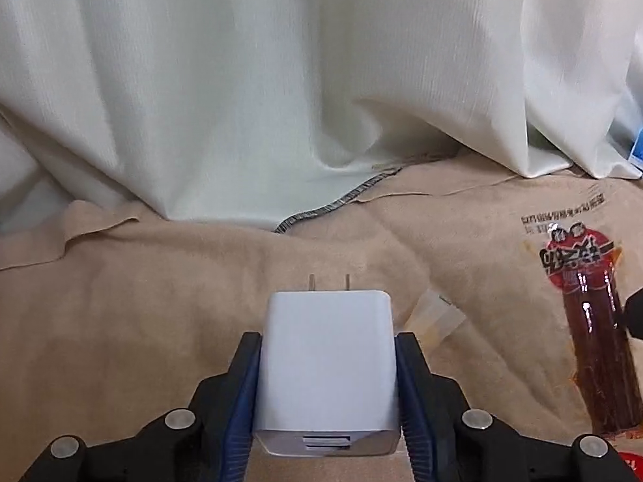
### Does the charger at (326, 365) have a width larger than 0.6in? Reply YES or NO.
YES.

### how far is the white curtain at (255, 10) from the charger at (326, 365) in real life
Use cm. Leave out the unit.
24.3

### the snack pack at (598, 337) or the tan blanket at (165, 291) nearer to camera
snack pack

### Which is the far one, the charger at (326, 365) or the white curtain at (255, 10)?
white curtain

